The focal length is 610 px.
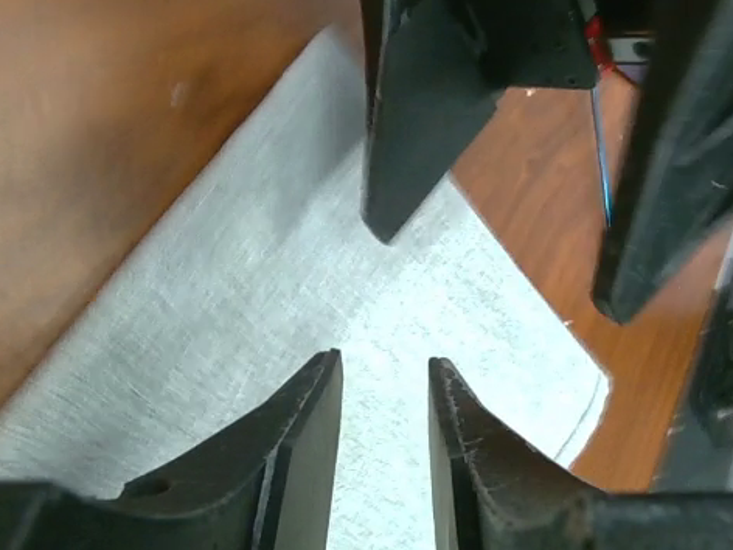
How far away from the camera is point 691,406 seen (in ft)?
1.554

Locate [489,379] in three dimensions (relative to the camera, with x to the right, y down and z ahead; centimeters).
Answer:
(6.2, 5.2, 29.9)

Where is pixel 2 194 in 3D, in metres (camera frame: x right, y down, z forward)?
(-0.099, -0.022, 0.172)

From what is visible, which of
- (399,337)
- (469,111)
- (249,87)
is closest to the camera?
(469,111)

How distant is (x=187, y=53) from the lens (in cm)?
21.1

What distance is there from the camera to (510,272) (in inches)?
12.61

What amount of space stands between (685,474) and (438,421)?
44.2 cm

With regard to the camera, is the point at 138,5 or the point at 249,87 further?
the point at 249,87

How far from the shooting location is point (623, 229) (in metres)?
0.126

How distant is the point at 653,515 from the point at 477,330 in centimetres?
26.9

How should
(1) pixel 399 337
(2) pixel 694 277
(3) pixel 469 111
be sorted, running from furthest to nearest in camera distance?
(2) pixel 694 277 > (1) pixel 399 337 > (3) pixel 469 111

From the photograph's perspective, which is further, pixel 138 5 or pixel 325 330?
pixel 325 330

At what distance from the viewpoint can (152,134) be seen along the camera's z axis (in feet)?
0.657

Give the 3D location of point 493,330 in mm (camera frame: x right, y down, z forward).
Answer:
(65, 28, 306)

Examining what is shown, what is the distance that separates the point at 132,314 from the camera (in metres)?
0.191

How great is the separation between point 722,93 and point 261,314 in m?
0.159

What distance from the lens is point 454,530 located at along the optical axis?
6.8 cm

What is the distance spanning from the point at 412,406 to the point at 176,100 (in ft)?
0.502

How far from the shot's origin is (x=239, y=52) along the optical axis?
0.224m

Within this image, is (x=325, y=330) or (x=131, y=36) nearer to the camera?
(x=131, y=36)

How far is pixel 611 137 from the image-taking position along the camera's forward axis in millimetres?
419

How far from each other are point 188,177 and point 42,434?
0.089 m

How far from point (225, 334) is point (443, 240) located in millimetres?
119
